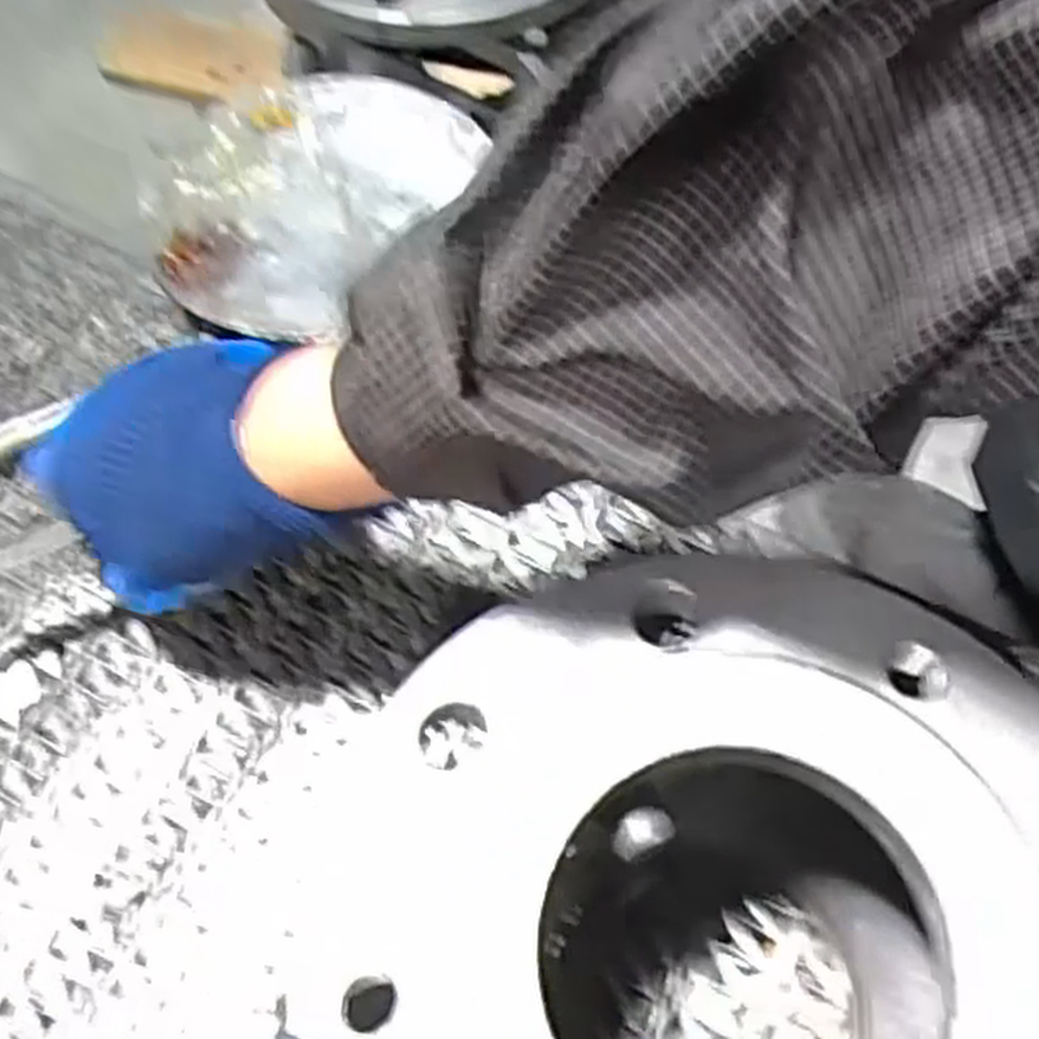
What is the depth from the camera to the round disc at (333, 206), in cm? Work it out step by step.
Edges: (412, 85), (203, 328)
True size parallel to the image plane ≈ 14.7 cm
Size in pixels = √((412 − 203)² + (328 − 85)²) = 321 px
Focal length ≈ 1110 px
Depth = focal length × true size / size in pixels = 1110 × 14.7 / 321 = 50.8 cm
